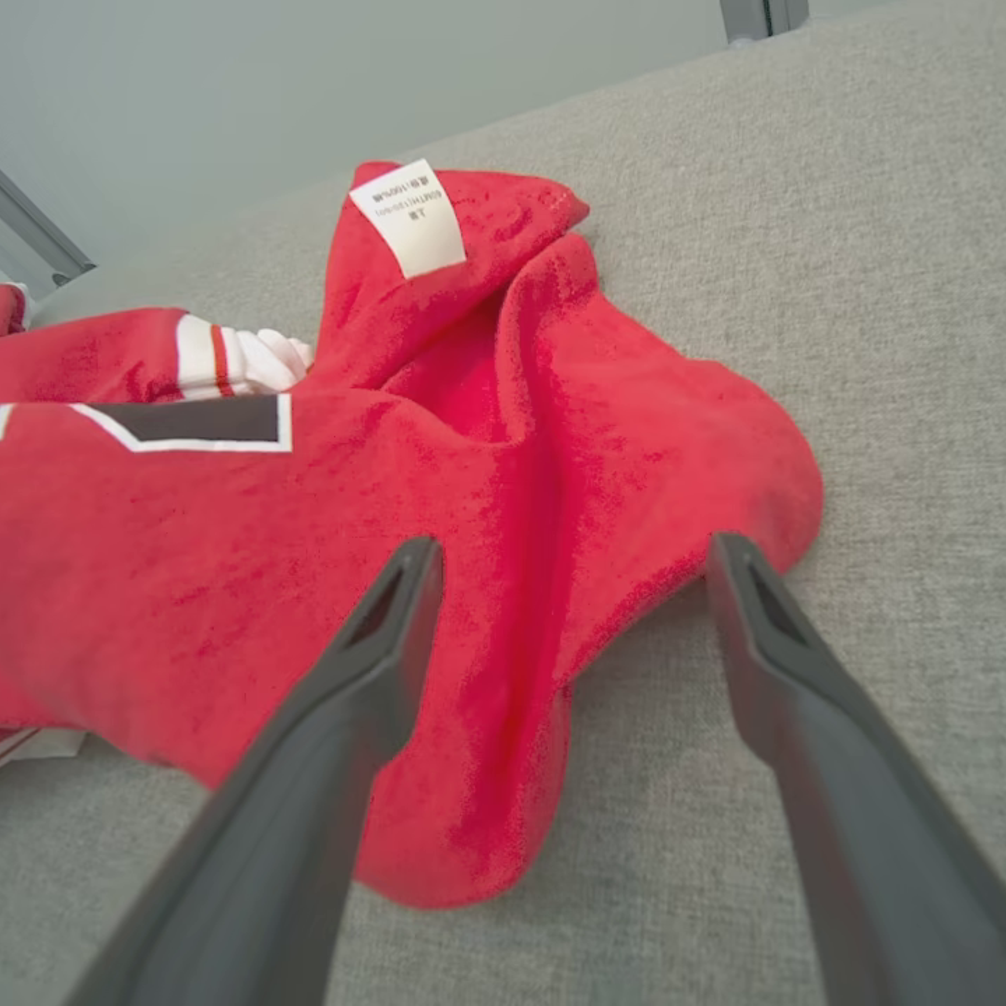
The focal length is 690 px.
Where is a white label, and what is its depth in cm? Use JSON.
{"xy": [403, 200], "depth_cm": 20.3}
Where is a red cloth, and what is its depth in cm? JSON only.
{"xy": [148, 567], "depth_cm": 14.3}
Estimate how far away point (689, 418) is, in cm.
14.9
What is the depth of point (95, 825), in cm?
19.6
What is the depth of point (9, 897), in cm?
20.0
